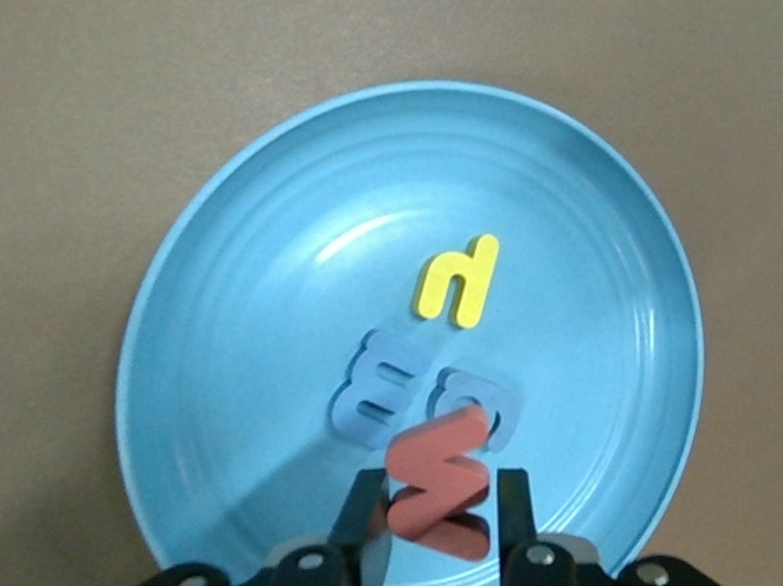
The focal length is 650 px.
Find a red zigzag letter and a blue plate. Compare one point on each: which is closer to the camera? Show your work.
Red zigzag letter: at (447, 484), depth ≈ 14.9 cm
Blue plate: at (302, 248), depth ≈ 21.3 cm
Depths: 14.9 < 21.3
Closer: red zigzag letter
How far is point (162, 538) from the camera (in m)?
0.184
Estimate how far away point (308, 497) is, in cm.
21.7
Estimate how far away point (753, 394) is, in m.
0.290
